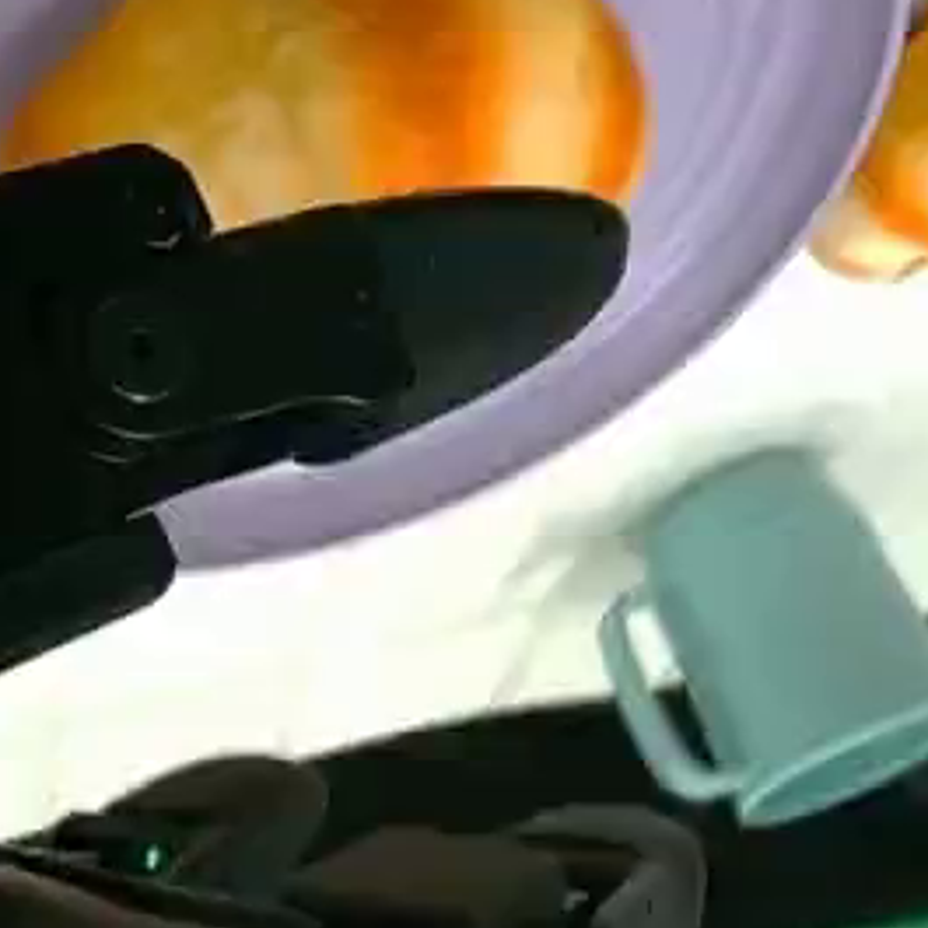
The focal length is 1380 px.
Does the mug have a width larger than 5 cm? Write 1 for yes and 0 for no.
1
depth from camera for the mug
39.7 cm
How far from the camera would you say the plate is?
23.8 cm
